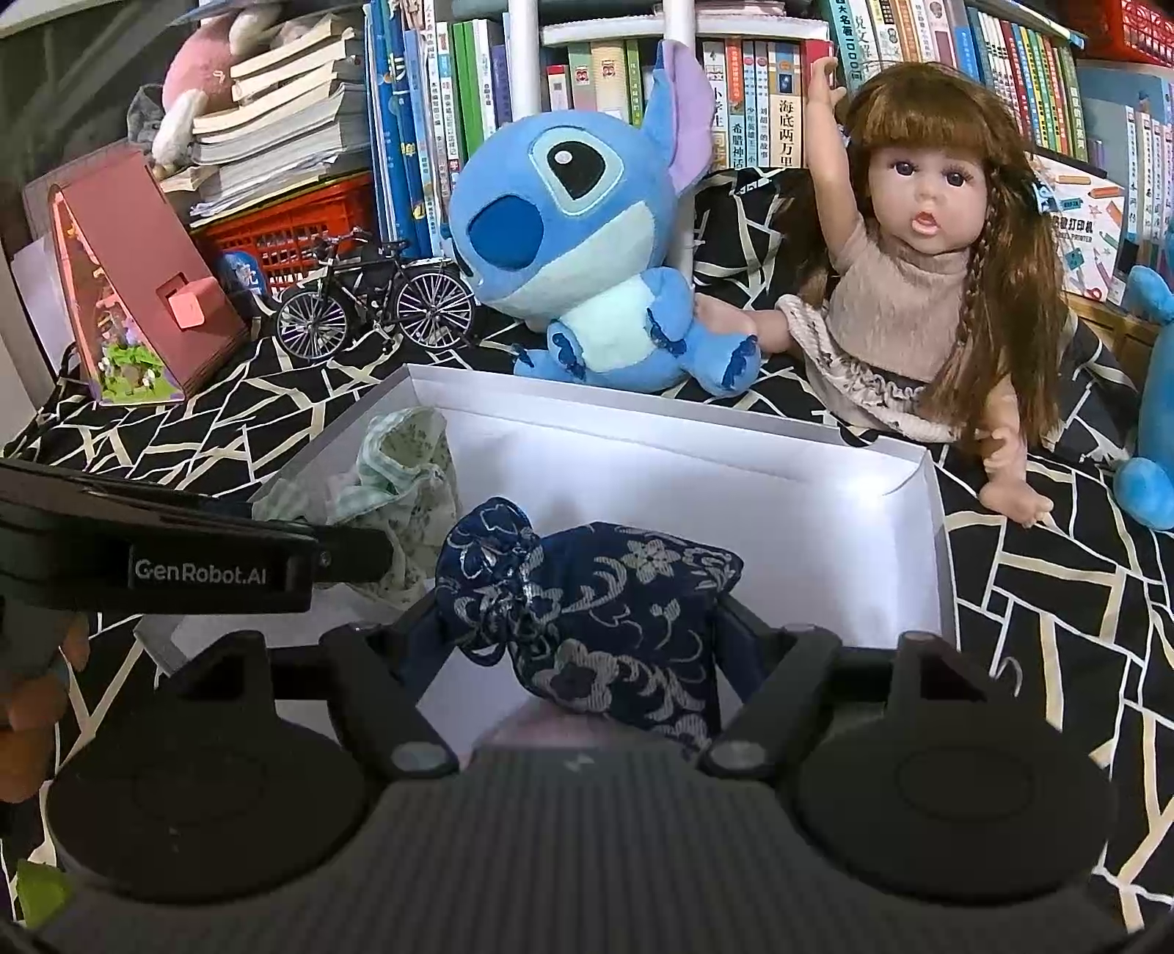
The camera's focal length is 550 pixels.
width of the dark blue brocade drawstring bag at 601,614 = 8 cm.
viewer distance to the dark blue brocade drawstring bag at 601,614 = 14 cm.
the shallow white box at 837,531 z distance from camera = 23 cm.
